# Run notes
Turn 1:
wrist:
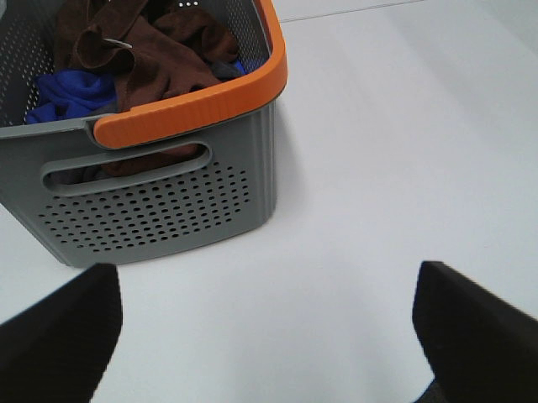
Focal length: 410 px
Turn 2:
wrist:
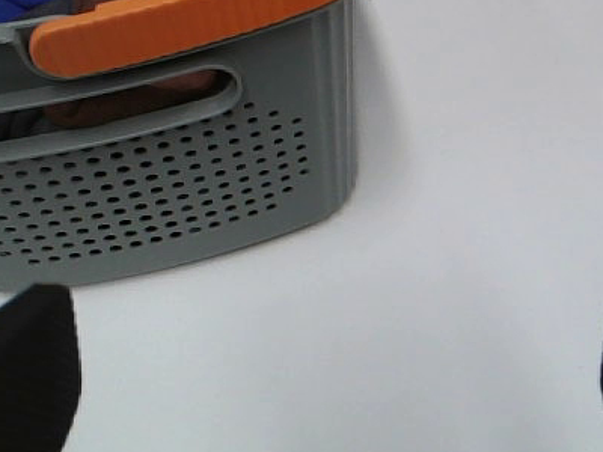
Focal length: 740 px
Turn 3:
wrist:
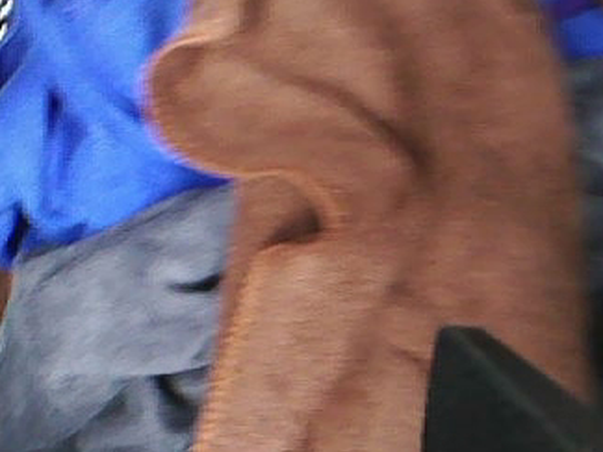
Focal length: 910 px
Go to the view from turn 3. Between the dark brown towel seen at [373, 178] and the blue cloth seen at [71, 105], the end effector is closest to the dark brown towel.
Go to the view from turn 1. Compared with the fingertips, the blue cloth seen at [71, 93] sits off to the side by 208 mm left.
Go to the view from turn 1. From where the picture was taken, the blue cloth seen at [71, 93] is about 455 mm away.
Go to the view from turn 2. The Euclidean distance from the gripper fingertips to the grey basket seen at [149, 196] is 257 mm.
